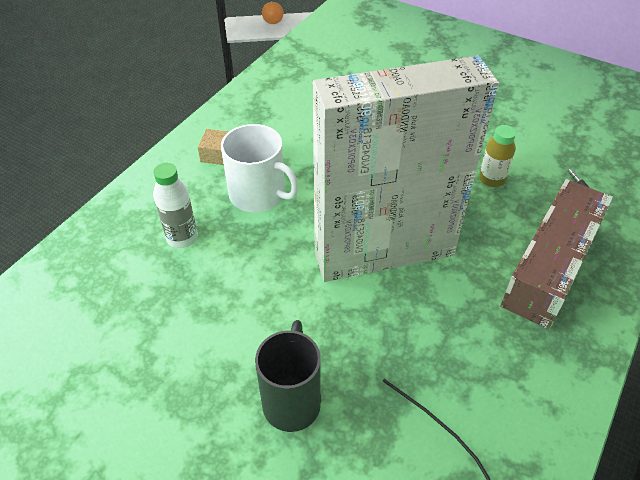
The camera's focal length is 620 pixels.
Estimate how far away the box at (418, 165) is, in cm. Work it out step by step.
True size ≈ 19.9 cm
Opposite edges: (314, 181), (479, 156)
Apparent size = √((479 − 314)² + (181 − 156)²) = 167 px
Depth = focal length × true size ÷ apparent size = 620 × 19.9 ÷ 167 = 73.9 cm
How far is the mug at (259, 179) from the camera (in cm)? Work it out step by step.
True size ≈ 12.9 cm
Opposite edges: (239, 127), (270, 208)
Apparent size = √((270 − 239)² + (208 − 127)²) = 87 px
Depth = focal length × true size ÷ apparent size = 620 × 12.9 ÷ 87 = 91.9 cm
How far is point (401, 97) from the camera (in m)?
0.645
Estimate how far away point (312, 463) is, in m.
0.692
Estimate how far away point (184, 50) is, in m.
2.581
